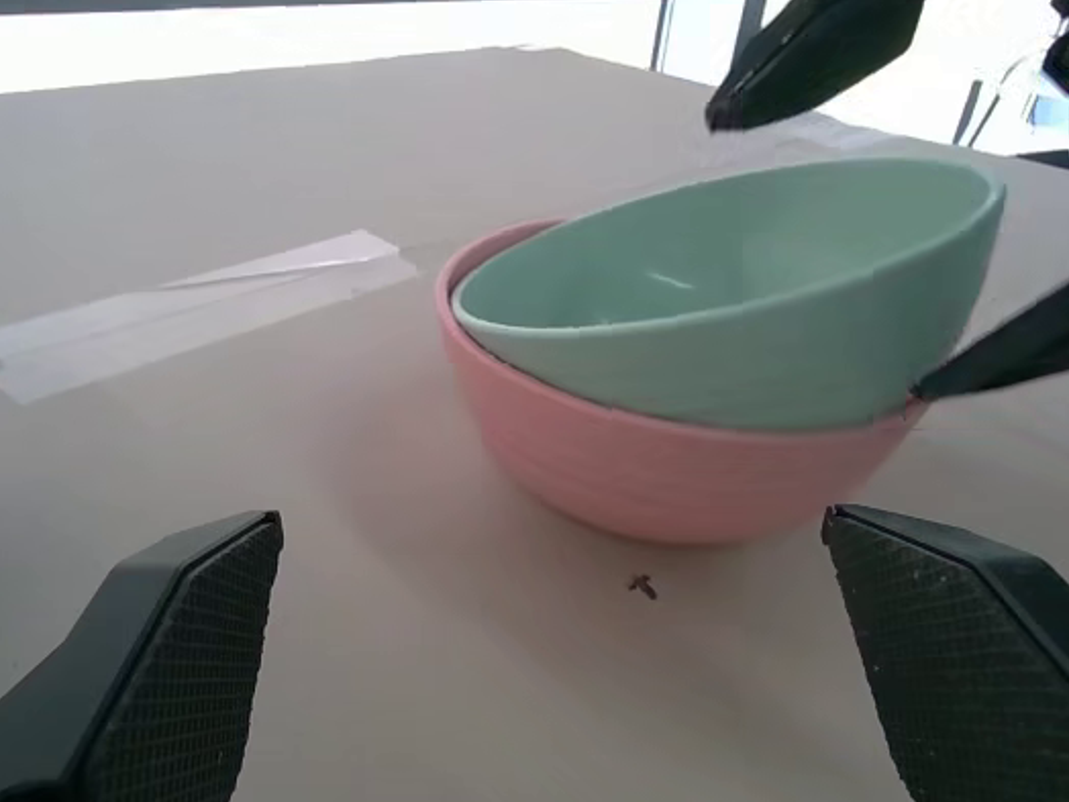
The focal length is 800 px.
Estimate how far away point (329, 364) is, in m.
0.323
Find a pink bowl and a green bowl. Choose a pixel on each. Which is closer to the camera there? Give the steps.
Pink bowl: pixel (637, 476), depth ≈ 19.9 cm
Green bowl: pixel (647, 327), depth ≈ 17.5 cm
Comparison: 17.5 < 19.9
Answer: green bowl
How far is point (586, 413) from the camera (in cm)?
19.1
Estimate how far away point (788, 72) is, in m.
0.218
